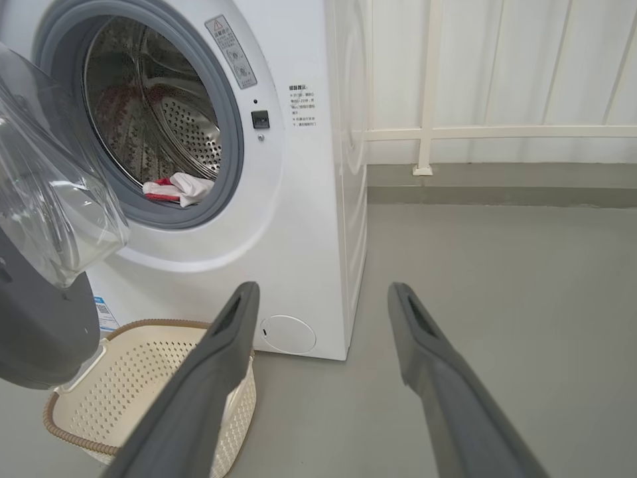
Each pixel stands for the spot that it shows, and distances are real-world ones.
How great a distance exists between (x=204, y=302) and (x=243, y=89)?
1.287 ft

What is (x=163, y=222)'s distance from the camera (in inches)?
22.59

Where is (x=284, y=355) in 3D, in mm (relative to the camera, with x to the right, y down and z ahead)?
(-75, 251, 685)

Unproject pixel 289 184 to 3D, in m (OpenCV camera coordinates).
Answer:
(-0.041, -0.076, 0.461)

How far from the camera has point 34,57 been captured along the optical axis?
0.465 meters

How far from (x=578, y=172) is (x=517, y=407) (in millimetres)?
1073

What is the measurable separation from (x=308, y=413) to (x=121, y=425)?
0.347 meters

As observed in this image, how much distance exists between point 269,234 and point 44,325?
306 mm

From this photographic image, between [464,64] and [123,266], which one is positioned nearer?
[123,266]

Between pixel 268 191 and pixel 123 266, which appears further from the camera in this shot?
pixel 123 266

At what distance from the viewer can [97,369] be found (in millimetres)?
548

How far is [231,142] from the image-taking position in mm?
466

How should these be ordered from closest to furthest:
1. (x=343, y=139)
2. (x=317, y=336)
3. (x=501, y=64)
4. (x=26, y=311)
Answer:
(x=26, y=311) < (x=343, y=139) < (x=317, y=336) < (x=501, y=64)

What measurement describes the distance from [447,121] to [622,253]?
0.740 m

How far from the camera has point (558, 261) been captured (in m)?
0.895

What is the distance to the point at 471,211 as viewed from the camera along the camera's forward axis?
119.2 centimetres

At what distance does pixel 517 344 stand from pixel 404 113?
1.005m

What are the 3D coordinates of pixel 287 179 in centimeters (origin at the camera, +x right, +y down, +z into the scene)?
(-4.4, -8.2, 46.0)

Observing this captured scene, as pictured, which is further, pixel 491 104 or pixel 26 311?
pixel 491 104

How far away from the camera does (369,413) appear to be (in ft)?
1.839

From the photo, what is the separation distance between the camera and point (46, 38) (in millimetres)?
447

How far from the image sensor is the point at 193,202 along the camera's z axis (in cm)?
62.2

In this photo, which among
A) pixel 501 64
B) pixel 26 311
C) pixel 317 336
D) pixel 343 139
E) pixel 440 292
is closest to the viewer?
pixel 26 311
